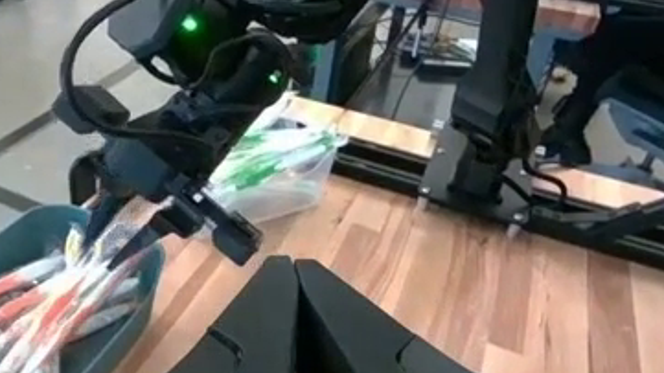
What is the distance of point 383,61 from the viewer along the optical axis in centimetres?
297.8

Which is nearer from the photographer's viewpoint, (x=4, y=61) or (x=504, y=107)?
(x=504, y=107)

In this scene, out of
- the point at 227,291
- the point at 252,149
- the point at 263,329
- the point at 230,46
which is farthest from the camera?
the point at 252,149

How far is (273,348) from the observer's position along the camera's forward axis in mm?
72

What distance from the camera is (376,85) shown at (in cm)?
292.3

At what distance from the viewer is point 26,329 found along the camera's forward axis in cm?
44.9

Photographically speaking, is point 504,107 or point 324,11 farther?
point 504,107

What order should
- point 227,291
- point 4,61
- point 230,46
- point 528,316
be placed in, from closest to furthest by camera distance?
point 230,46 < point 227,291 < point 528,316 < point 4,61

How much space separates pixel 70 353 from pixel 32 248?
0.370ft

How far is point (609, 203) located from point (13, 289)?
72.1cm

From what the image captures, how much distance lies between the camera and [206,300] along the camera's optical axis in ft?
1.92

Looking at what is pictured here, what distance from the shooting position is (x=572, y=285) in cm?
70.0

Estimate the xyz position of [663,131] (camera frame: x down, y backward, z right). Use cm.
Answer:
(-15.6, -184.7, 92.4)

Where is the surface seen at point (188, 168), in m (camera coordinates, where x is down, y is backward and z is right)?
(-0.013, -0.412, -0.102)

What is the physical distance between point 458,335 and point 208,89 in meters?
0.35

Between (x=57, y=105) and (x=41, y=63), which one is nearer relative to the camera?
(x=57, y=105)

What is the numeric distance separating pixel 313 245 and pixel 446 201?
0.19m

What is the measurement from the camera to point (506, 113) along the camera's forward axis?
0.69 metres

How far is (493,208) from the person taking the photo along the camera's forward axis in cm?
76.4

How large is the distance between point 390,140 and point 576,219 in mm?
270

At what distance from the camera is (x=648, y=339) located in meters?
0.65

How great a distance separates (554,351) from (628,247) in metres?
0.21

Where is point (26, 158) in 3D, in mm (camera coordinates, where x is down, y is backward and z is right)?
(-116, -2317, -1266)
